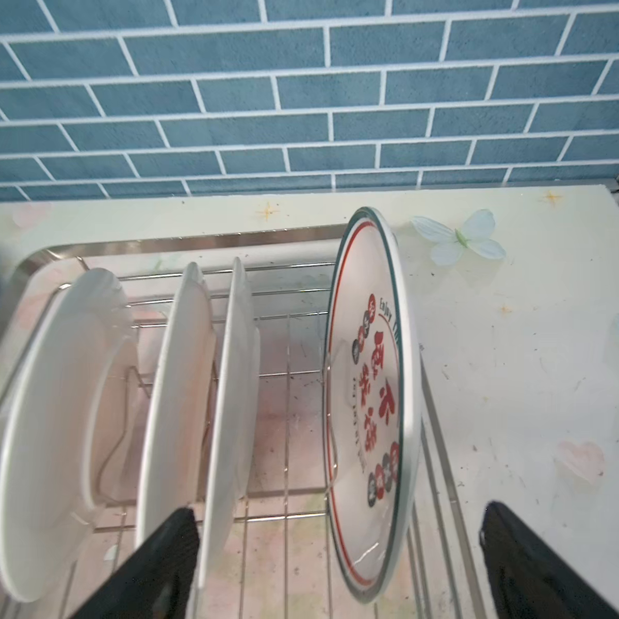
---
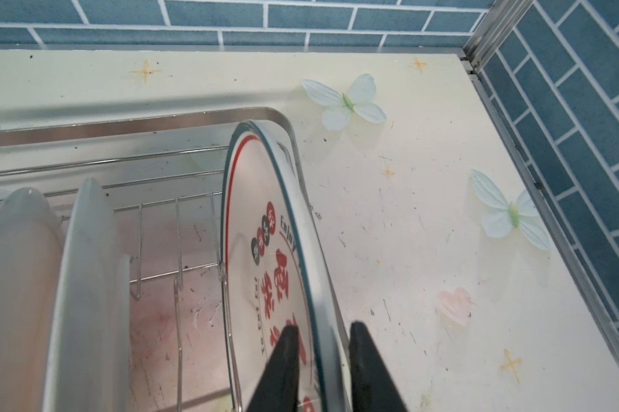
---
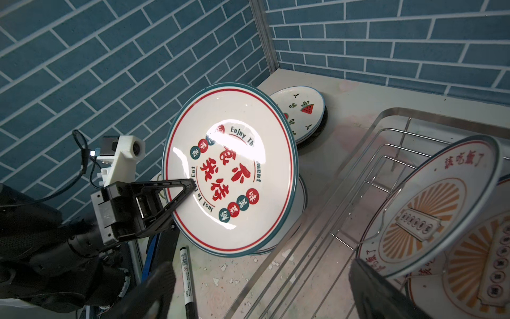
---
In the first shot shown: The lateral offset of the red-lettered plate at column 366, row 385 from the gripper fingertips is 2.4 cm right.
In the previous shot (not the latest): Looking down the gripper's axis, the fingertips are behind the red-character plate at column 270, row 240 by 6.0 cm.
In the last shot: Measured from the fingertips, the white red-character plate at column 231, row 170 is 15.1 cm away.
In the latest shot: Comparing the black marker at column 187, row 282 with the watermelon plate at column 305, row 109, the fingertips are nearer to the black marker.
